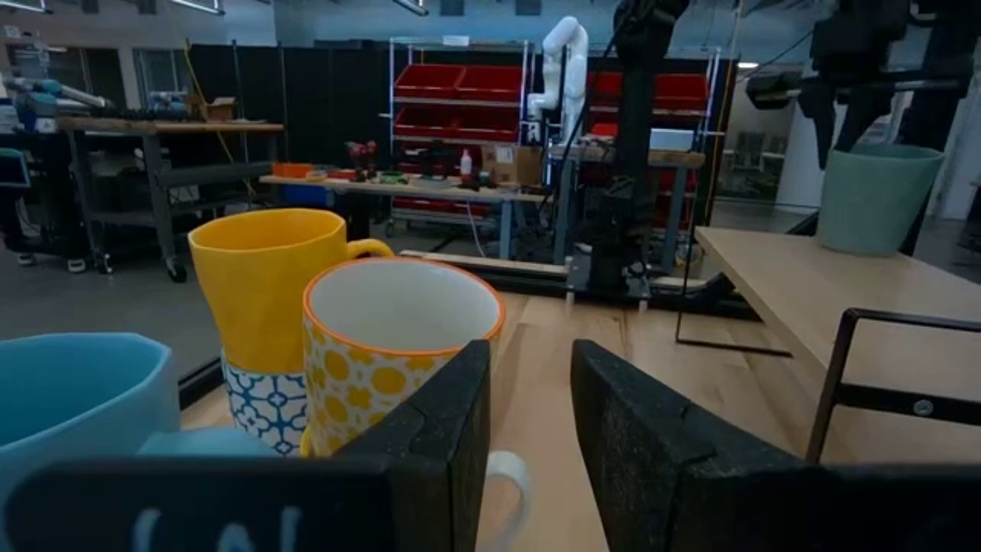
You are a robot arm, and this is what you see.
[request] If the handle at <506, 465> and the blue mug at <111, 374> traded places in a tray, with the handle at <506, 465> moving to where the blue mug at <111, 374> is, which way in the image would the handle at <506, 465> move, left or right?
[reply] Left
[request] If a bug swapped left and right in a detector, which object would it wrongly call the left one, the blue mug at <111, 374> or the handle at <506, 465>?
[reply] The handle
[request] If the camera's far clipping plane were pulled steadily inward, which of the blue mug at <111, 374> or the handle at <506, 465> would get clipped first?
[reply] The handle
[request] For an observer way out past the handle at <506, 465> and the blue mug at <111, 374>, facing the camera, which would be the foreground object, the blue mug at <111, 374> or the handle at <506, 465>?
[reply] The handle
